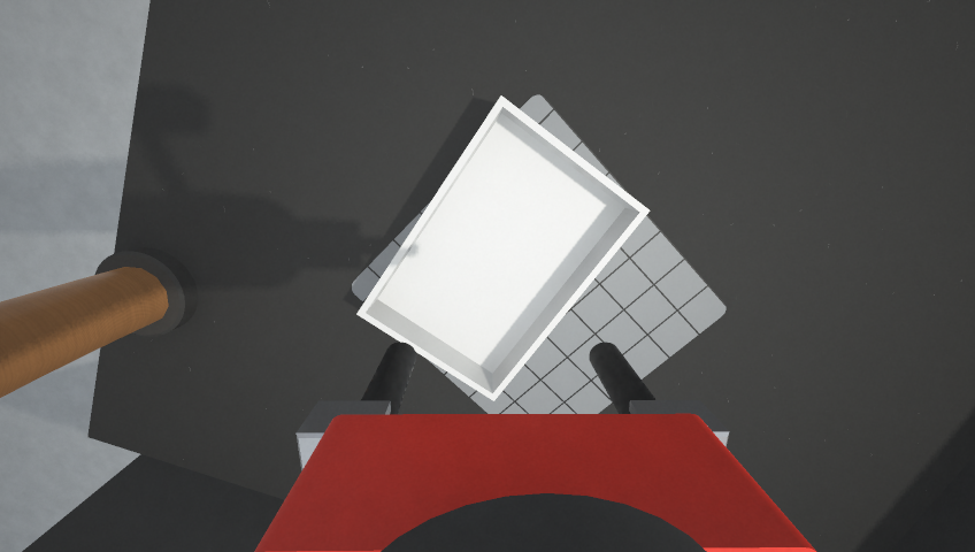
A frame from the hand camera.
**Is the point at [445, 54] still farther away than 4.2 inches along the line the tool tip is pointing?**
Yep.

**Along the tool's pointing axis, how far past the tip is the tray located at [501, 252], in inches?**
9 inches.

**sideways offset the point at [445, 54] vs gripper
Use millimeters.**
Left by 41 millimeters.

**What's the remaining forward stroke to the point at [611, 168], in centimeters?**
22 centimeters.

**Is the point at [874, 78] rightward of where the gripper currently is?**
Yep.

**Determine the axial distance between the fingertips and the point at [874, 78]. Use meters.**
0.21 meters.

